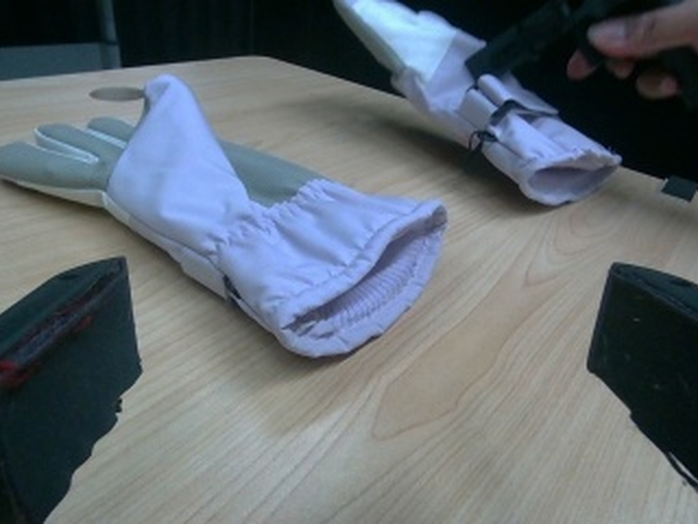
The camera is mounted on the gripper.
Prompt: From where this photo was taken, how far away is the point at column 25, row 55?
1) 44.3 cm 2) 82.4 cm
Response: 2

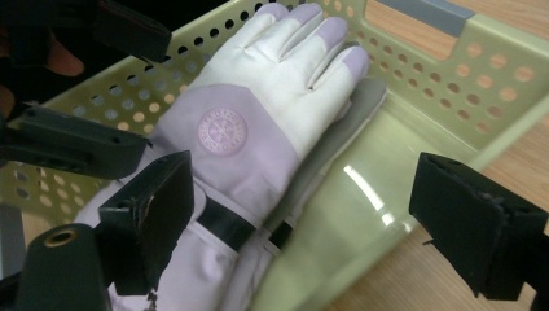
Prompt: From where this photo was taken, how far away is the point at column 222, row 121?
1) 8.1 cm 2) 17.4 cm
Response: 2

